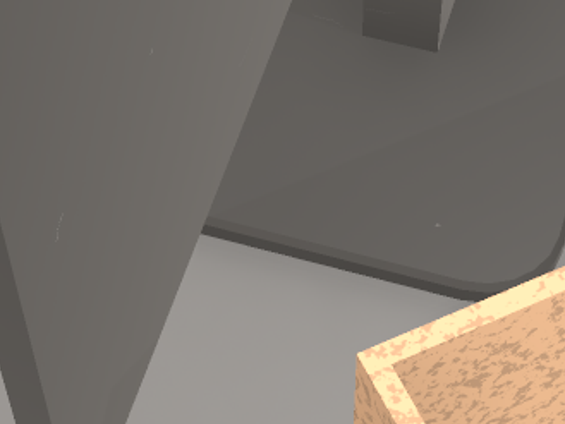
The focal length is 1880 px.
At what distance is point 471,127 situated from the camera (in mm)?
588

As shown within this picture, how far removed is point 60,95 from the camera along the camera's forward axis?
318mm

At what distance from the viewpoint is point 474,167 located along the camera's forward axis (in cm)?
58.0

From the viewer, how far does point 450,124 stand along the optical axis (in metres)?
0.589
